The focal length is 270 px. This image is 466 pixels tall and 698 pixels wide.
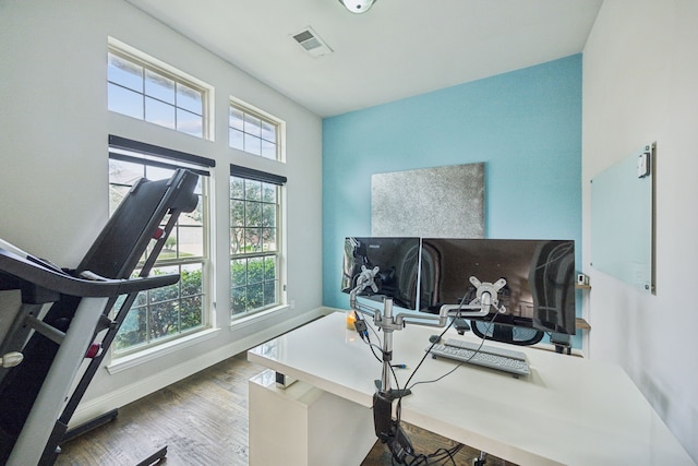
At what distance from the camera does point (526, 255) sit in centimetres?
107

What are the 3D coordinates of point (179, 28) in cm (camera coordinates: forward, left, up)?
(232, 146, 176)

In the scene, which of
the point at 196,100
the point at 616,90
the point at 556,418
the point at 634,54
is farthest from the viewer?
the point at 196,100

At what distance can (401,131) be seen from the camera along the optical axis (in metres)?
3.57

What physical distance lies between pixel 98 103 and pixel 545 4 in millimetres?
3427

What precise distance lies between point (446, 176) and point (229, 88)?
260 cm

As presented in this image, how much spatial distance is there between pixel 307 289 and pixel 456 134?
113 inches

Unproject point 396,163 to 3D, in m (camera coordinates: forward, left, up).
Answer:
(3.62, -0.64, 0.94)

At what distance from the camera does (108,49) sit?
1996mm

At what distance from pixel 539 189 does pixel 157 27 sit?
3.84m

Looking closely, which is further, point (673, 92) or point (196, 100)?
point (196, 100)

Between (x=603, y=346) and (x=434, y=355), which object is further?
(x=603, y=346)

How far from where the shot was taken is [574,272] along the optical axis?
1.02 m

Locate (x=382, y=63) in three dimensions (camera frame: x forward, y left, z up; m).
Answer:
(2.81, -0.35, 1.77)

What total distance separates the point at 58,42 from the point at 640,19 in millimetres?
3406

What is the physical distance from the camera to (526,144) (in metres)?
2.89

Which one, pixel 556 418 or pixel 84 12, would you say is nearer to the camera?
pixel 556 418

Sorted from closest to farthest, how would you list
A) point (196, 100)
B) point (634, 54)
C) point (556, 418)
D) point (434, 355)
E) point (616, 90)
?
1. point (556, 418)
2. point (434, 355)
3. point (634, 54)
4. point (616, 90)
5. point (196, 100)

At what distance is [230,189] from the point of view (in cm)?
288

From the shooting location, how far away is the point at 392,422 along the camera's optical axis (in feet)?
2.90

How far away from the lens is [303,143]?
152 inches

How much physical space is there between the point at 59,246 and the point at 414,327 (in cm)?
234

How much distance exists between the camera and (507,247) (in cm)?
111
